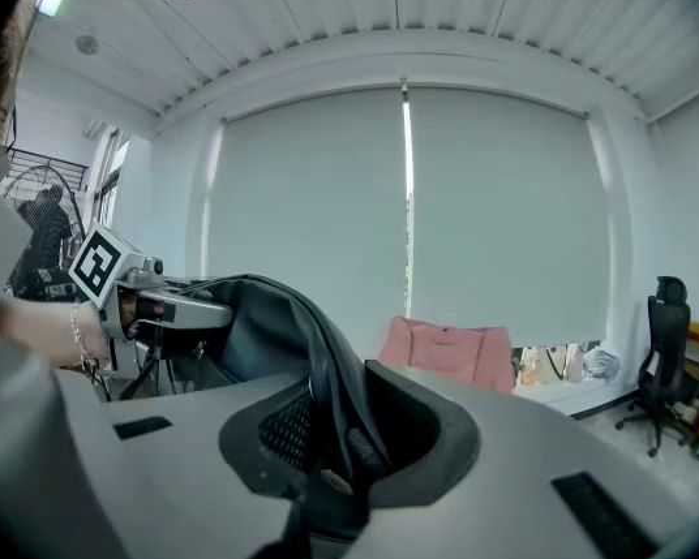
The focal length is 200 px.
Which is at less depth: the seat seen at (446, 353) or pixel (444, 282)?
Looking at the seat seen at (446, 353) and pixel (444, 282), the camera sits closer to the seat seen at (446, 353).
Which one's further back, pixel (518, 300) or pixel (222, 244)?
Between pixel (222, 244) and pixel (518, 300), the one that lies farther from the camera is pixel (222, 244).
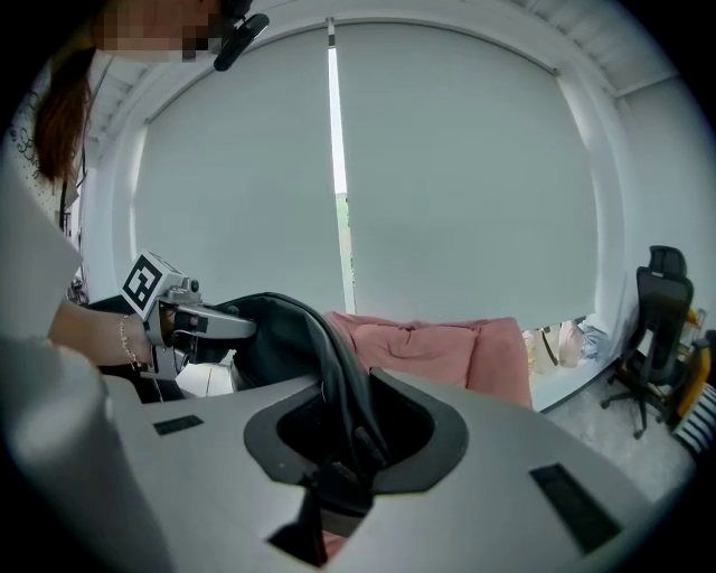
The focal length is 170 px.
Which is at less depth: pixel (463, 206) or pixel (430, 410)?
Looking at pixel (463, 206) and pixel (430, 410), the camera sits closer to pixel (430, 410).
